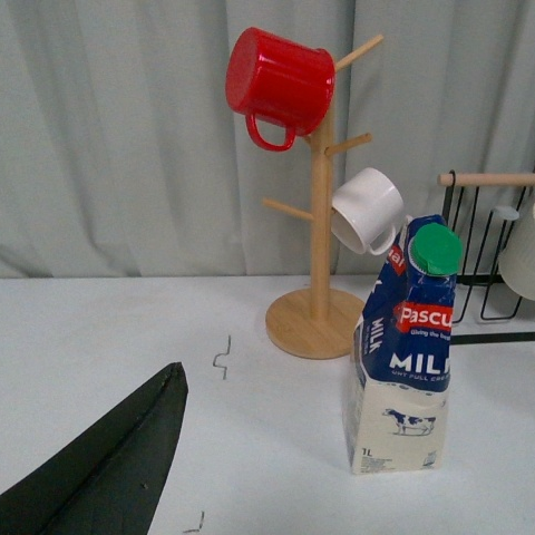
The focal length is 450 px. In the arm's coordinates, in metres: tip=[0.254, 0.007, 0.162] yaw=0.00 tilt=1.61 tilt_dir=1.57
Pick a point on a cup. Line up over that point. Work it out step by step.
Cup: at (279, 78)
Going straight down, the gripper lands: below the picture
Offset right in the picture ≈ -0.039 m
Offset up in the picture ≈ 0.289 m
Picture right, in the arm's axes = (cos(yaw), sin(yaw)) = (cos(0.00), sin(0.00)) = (1.000, 0.000)
Picture up, in the arm's axes = (-sin(yaw), cos(yaw)) = (0.000, 1.000)
Move = offset right × picture right + offset up × picture up = -0.039 × (1.000, 0.000) + 0.289 × (0.000, 1.000) = (-0.039, 0.289) m
Goal = tip + move = (0.254, 0.007) + (-0.039, 0.289) = (0.215, 0.296) m
Length of the move = √((-0.039)² + 0.289²) = 0.292 m
Lined up already (within 0.02 m)? 0.292 ≥ 0.02, so no
